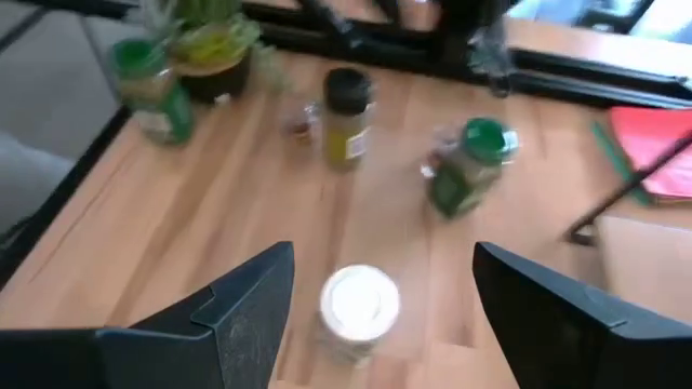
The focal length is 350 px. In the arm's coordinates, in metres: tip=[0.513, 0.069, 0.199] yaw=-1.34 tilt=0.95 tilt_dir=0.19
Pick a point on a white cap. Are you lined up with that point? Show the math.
White cap: at (359, 300)
Where the gripper would land if lowered straight down: (359, 332)
Error right in the picture: about 0.000 m
Error up in the picture: about 0.017 m
Picture right, in the arm's axes = (cos(yaw), sin(yaw)) = (cos(-1.34), sin(-1.34)) = (0.229, -0.973)
Picture up, in the arm's axes = (-sin(yaw), cos(yaw)) = (0.973, 0.229)
Move = error right * picture right + error up * picture up = 0.000 * (0.229, -0.973) + 0.017 * (0.973, 0.229) = (0.017, 0.004) m
Target = tip + move = (0.513, 0.069) + (0.017, 0.004) = (0.530, 0.073) m
Distance to move = sqrt(0.017^2 + 0.004^2) = 0.017 m
Lined up (within 0.02 m)? 0.017 < 0.02, so yes
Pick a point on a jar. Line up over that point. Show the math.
Jar: at (152, 93)
Where the gripper would land if lowered straight down: (359, 332)
Error right in the picture: about -0.188 m
Error up in the picture: about 0.210 m
Picture right, in the arm's axes = (cos(yaw), sin(yaw)) = (cos(-1.34), sin(-1.34)) = (0.229, -0.973)
Picture up, in the arm's axes = (-sin(yaw), cos(yaw)) = (0.973, 0.229)
Move = error right * picture right + error up * picture up = -0.188 * (0.229, -0.973) + 0.210 * (0.973, 0.229) = (0.161, 0.231) m
Target = tip + move = (0.513, 0.069) + (0.161, 0.231) = (0.674, 0.300) m
Distance to move = sqrt(0.161^2 + 0.231^2) = 0.282 m
Already lined up (within 0.02 m)? 0.282 >= 0.02, so no
